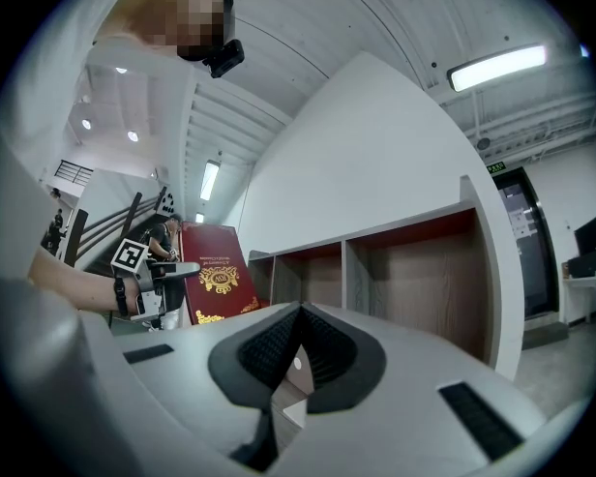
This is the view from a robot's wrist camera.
Input: camera to the shelf at (405,251) distance pls
Output: 12.2 inches
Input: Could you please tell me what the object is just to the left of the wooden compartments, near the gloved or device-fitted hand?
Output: It is a dark red book-like item with gold decoration on its cover.
Input: Which object has the greater depth, the point at (295,198) or the point at (270,193)?
Output: The point at (270,193)
Input: How far does the point at (399,322) lie from the point of view of this shot?
Output: 11.1 inches
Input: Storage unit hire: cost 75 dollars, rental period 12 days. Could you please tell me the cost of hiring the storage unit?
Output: The cost of hiring the storage unit is 75 dollars.
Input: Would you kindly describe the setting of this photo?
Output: It is an indoor space with white walls, a white ceiling and bright ceiling lights.
Input: hey which is further back, the point at (250,161) or the point at (196,186)
Output: The point at (196,186)
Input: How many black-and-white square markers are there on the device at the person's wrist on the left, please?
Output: One is visible.
